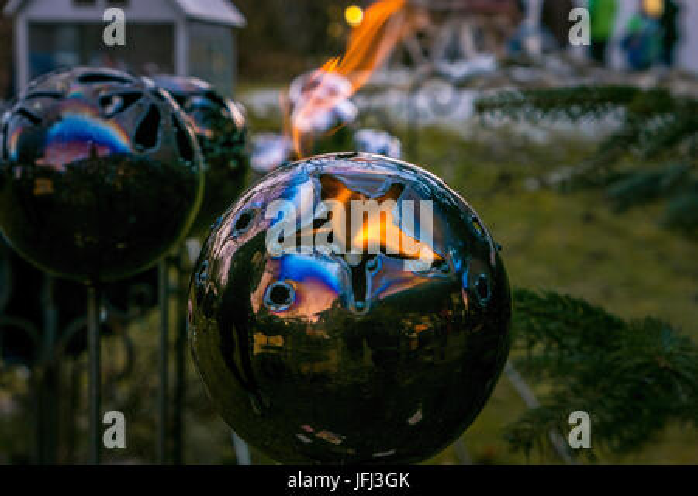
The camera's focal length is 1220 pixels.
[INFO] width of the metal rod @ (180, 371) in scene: 1.0 cm.
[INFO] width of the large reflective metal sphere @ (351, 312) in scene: 18.0 cm.
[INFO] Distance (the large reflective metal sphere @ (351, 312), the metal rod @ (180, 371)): 63.6 cm.
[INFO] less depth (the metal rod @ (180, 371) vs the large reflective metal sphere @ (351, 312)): The large reflective metal sphere.
